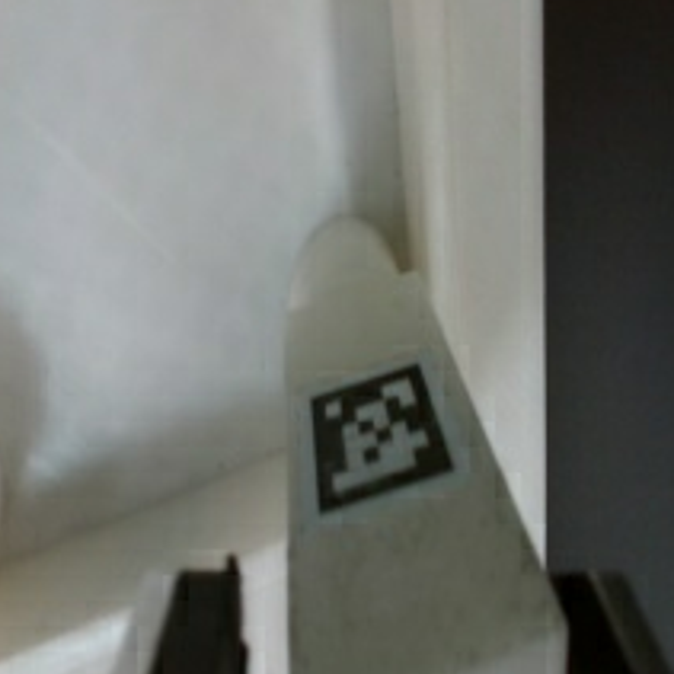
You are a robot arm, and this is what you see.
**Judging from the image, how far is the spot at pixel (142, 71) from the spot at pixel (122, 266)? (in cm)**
~2.9cm.

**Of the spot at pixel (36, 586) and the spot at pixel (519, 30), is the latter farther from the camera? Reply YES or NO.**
NO.

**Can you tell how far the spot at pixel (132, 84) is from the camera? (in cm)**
~12.6cm.

